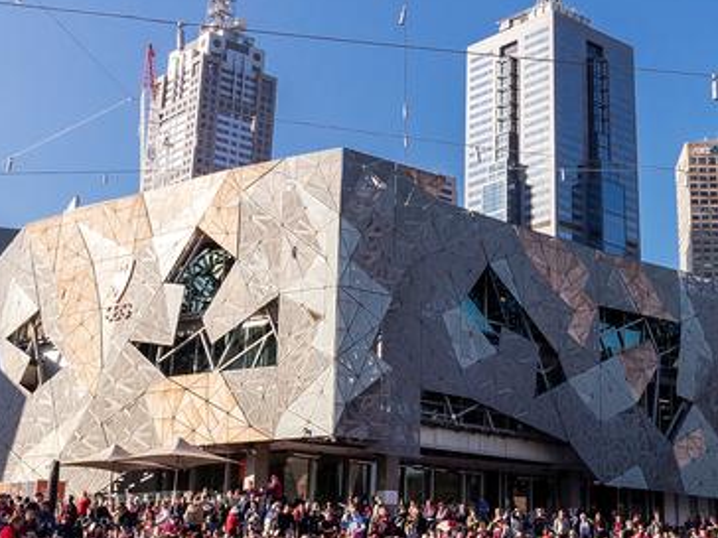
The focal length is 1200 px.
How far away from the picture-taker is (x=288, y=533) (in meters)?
27.7

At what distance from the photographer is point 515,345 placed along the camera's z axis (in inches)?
1601

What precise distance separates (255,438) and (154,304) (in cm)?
649

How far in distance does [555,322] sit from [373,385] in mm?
8840

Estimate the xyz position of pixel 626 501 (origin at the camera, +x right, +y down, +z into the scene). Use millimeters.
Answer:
(9997, 8694, 45250)

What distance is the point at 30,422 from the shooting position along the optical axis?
143 feet

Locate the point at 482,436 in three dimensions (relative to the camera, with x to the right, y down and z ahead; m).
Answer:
(4.09, 5.55, 40.12)

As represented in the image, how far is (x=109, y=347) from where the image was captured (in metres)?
41.2

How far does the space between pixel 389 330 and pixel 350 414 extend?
9.79 feet

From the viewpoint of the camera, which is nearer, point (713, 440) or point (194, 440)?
point (194, 440)

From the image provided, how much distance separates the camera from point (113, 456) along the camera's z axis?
39.5 metres

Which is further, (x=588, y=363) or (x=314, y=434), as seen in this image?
(x=588, y=363)

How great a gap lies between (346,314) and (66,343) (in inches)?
484

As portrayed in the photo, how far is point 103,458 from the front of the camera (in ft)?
130

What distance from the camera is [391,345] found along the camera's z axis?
121ft

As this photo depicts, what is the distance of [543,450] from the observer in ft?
139

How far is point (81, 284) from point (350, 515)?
58.2ft

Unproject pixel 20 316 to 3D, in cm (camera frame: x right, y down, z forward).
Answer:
(-1278, 178, 4589)

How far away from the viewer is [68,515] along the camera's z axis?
88.5ft

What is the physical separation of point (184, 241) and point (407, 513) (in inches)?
536

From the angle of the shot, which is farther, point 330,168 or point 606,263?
point 606,263
